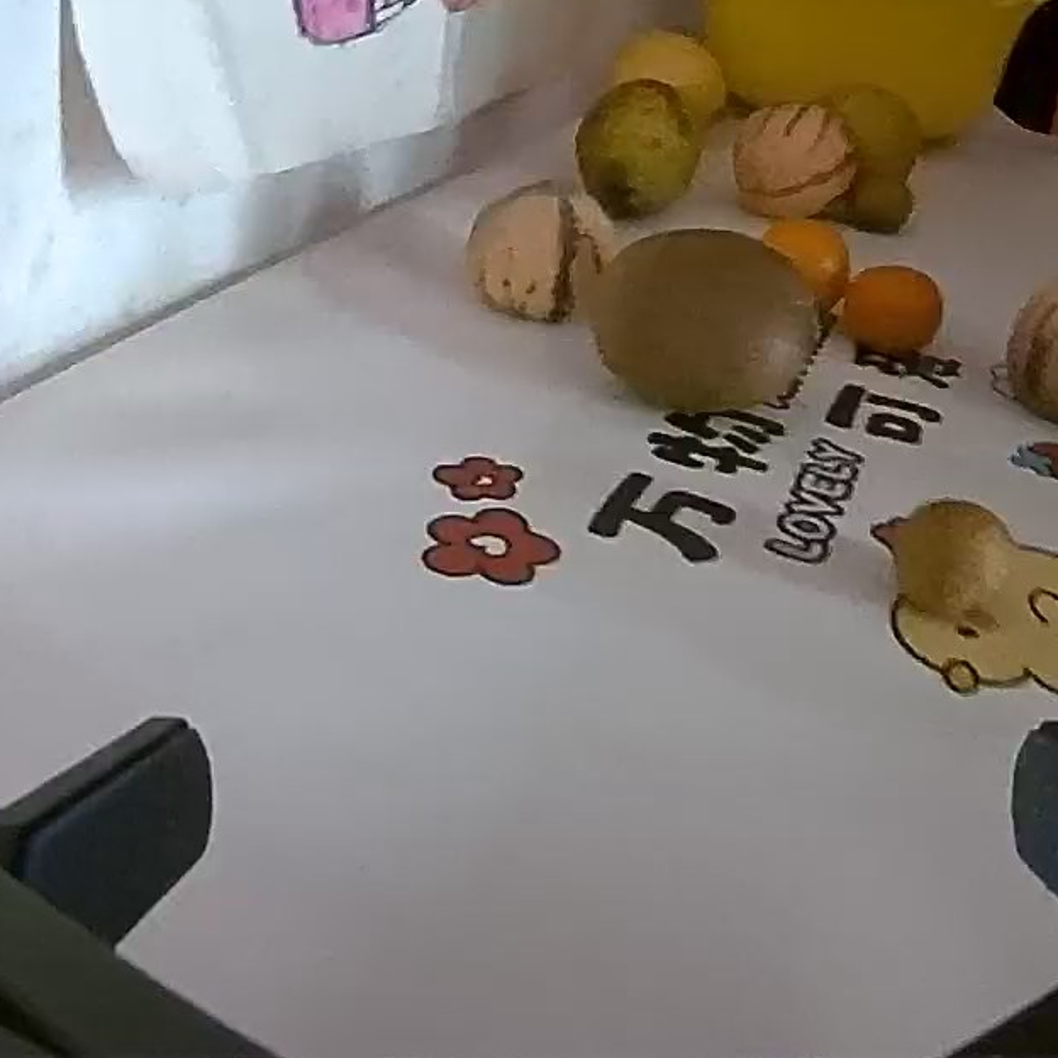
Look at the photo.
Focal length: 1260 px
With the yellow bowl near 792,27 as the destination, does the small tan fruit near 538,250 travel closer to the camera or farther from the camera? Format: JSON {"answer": "farther"}
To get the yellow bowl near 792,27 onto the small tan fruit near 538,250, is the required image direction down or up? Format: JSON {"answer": "down"}
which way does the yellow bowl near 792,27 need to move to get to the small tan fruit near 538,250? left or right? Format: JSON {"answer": "left"}
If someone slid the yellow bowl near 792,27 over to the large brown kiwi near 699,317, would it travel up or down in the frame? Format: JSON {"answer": "down"}
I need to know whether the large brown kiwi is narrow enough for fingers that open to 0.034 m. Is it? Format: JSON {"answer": false}
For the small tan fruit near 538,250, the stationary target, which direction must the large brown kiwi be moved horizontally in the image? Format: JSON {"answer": "left"}
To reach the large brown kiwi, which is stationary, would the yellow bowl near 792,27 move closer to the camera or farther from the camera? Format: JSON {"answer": "closer"}
